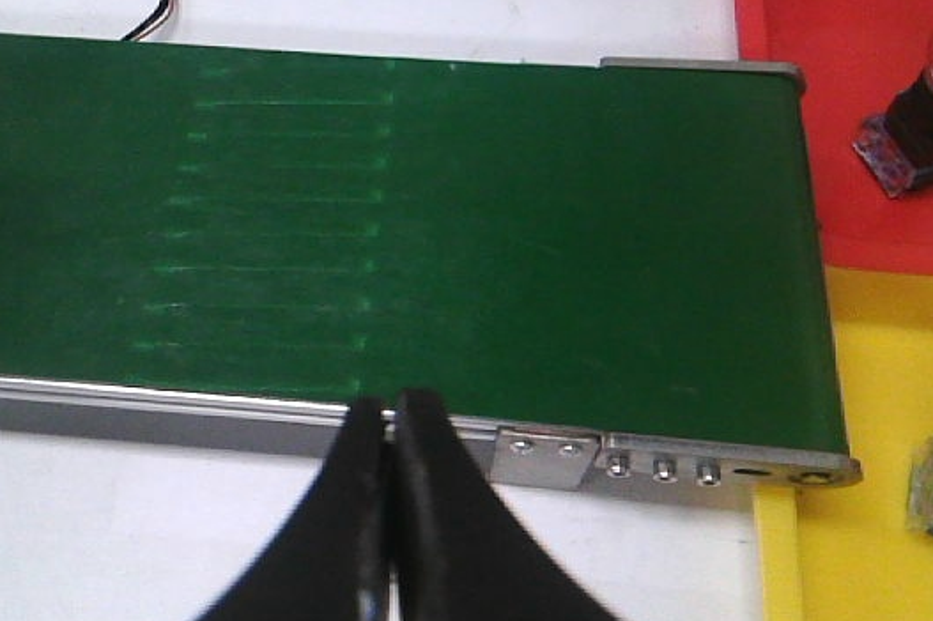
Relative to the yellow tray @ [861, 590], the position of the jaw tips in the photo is higher.
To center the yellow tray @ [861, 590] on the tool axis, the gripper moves 6.5 inches to the right and 6.4 inches down.
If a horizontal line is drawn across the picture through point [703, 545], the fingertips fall above it.
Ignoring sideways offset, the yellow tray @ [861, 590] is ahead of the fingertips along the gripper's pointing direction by 6.1 inches.
